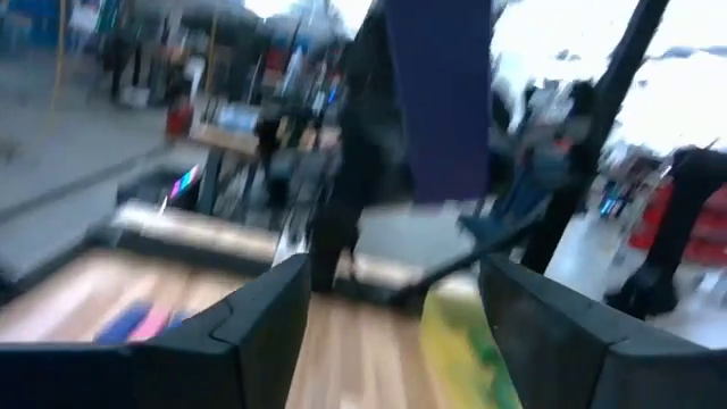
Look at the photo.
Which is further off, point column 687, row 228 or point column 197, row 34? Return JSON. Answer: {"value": "point column 197, row 34"}
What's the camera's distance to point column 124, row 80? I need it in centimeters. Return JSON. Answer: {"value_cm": 467}
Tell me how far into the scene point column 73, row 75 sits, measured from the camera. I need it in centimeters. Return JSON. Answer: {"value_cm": 465}
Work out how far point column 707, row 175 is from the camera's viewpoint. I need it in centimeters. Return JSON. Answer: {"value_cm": 69}
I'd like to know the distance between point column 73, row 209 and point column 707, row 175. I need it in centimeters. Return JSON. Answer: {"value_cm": 301}
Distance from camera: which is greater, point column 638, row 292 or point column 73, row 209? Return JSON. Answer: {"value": "point column 73, row 209"}
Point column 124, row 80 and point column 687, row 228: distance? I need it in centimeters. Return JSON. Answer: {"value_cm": 568}
